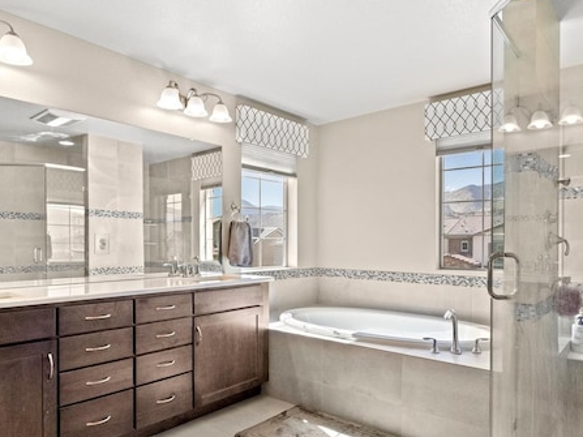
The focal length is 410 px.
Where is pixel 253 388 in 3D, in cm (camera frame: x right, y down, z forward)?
(-27, 124, 301)

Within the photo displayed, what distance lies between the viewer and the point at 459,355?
7.42 feet

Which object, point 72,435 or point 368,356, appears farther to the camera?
point 368,356

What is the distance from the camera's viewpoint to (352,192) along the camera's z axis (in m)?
4.02

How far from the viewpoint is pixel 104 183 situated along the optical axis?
2819mm

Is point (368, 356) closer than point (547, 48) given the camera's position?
No

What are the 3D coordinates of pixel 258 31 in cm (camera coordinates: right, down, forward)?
(-19, -109, 247)

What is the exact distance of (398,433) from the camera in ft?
7.57

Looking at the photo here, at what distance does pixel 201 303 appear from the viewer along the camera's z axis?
267 centimetres

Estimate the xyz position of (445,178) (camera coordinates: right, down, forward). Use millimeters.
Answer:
(1318, -345, 3456)

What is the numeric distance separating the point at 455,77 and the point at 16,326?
3.11 metres

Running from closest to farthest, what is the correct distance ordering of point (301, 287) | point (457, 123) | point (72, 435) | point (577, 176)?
point (577, 176)
point (72, 435)
point (457, 123)
point (301, 287)

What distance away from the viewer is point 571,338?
1.44m

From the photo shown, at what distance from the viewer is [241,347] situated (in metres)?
2.89

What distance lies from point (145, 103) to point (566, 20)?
2.53m

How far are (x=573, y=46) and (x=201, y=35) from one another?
76.9 inches

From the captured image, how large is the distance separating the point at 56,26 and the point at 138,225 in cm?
127

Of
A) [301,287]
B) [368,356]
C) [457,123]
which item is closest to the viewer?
[368,356]

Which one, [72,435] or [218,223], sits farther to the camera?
[218,223]

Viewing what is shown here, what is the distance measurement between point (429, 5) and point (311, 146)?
226cm

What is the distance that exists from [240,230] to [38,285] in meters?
1.43

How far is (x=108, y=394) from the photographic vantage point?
2216 mm

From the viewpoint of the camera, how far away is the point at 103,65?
275cm
